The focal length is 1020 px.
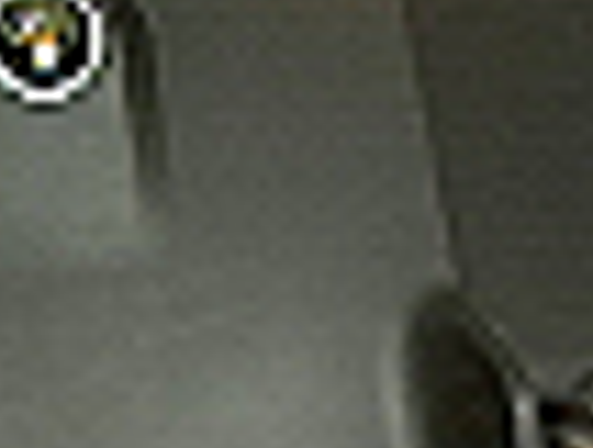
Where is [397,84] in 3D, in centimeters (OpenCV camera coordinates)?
(4.6, -6.5, 48.6)

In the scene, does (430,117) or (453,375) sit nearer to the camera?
(453,375)

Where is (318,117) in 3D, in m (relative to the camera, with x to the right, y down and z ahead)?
(0.010, -0.048, 0.473)

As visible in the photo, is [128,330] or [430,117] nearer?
[128,330]

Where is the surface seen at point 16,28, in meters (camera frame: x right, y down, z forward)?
(-0.123, -0.085, 0.445)

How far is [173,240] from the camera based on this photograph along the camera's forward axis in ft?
1.446

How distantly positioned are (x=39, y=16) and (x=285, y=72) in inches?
4.45

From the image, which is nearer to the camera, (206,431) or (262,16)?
(206,431)

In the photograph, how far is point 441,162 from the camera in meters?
0.521

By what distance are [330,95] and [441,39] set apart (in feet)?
0.331

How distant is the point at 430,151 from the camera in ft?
1.568

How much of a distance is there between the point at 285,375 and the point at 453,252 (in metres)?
0.119

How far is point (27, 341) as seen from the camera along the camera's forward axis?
1.361ft

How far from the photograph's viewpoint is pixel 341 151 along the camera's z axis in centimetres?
46.9

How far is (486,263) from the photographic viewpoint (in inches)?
19.79

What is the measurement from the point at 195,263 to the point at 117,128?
70mm

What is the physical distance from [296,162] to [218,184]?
0.038m

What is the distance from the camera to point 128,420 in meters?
0.412

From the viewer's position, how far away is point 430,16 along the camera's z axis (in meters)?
0.554

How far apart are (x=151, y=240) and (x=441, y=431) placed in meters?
0.150

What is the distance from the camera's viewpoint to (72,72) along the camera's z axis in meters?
0.447
